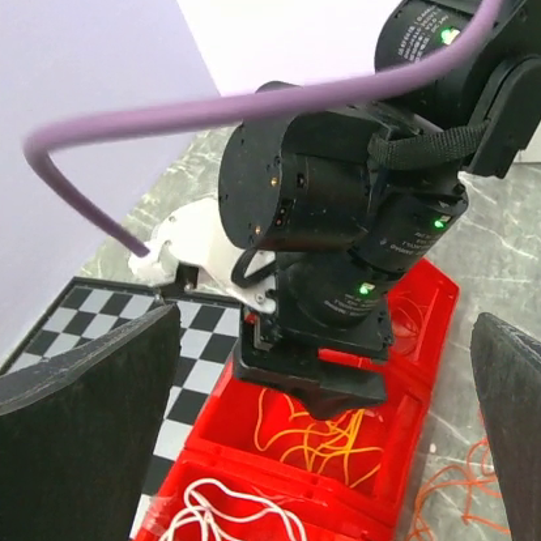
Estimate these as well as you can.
### How far do the arm's fingertips sit from the red tray at (344, 539)?
Around 339mm

